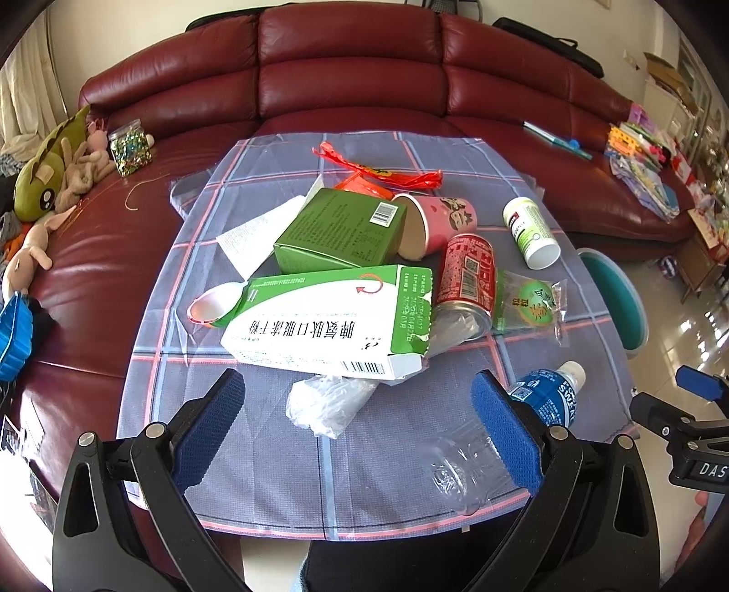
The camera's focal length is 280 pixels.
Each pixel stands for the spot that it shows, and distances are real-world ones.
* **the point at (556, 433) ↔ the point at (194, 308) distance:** 29 centimetres
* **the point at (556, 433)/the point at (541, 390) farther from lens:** The point at (541, 390)
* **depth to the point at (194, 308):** 25 centimetres
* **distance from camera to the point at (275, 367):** 23 centimetres
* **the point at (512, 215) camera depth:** 31 centimetres
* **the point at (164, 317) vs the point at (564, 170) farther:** The point at (564, 170)
